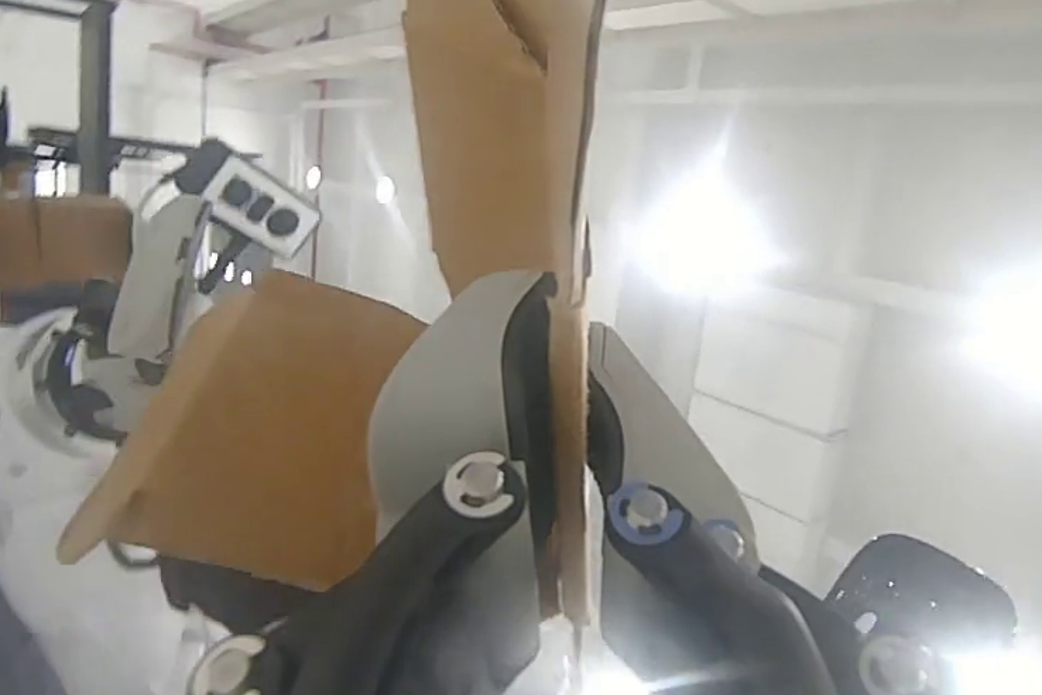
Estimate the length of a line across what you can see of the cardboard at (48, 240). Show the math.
True size ≈ 8.6 cm
Endpoints: (47, 198), (50, 282)
Size in the image = sqrt((50 - 47)^2 + (282 - 198)^2) = 84 px
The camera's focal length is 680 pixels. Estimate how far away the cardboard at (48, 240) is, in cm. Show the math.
Distance from the camera = focal length * true size / size in the image = 680 * 8.6 / 84 = 69.6 cm
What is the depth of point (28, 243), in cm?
66.0
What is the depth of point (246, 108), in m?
7.607
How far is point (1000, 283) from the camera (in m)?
4.726
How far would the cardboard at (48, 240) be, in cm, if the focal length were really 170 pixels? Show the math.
Distance from the camera = focal length * true size / size in the image = 170 * 8.6 / 84 = 17.4 cm
